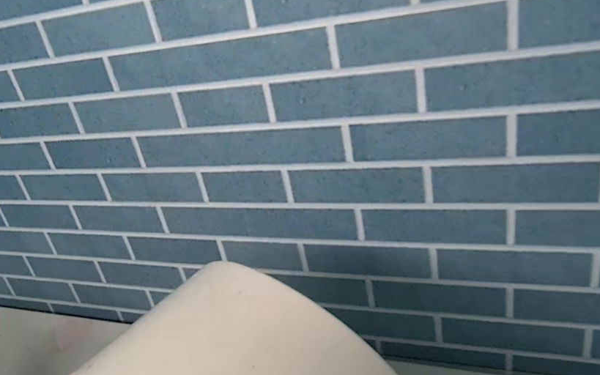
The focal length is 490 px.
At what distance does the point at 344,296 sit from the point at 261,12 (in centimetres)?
29.3

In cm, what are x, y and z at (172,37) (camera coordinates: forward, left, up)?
(41.7, 11.4, 12.4)

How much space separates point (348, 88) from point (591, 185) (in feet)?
0.647

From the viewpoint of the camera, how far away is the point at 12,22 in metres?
0.444

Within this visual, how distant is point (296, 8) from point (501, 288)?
0.304 m

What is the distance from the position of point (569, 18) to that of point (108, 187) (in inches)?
17.73

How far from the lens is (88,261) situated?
0.619 m

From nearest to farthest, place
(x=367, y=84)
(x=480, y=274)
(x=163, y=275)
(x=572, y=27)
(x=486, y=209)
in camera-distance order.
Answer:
(x=572, y=27), (x=367, y=84), (x=486, y=209), (x=480, y=274), (x=163, y=275)

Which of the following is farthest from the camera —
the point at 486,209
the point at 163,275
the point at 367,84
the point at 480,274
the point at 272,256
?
the point at 163,275

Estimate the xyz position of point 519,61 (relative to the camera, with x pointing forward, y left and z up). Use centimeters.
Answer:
(37.2, -15.5, 8.7)

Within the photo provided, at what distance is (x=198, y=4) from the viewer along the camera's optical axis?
39.6cm

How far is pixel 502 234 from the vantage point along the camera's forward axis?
0.456 m

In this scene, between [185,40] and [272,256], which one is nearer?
[185,40]

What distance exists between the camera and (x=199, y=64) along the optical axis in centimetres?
42.5

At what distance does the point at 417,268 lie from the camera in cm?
50.0

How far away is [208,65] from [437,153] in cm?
20.7

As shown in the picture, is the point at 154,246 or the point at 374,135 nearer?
the point at 374,135

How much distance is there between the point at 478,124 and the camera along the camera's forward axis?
0.405 m

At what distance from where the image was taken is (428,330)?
0.542 meters

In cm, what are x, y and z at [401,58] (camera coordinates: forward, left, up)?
(38.8, -7.6, 9.4)

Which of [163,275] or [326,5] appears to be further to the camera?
[163,275]

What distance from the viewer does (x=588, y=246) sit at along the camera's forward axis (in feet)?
1.460

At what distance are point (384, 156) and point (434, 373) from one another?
23.0 centimetres
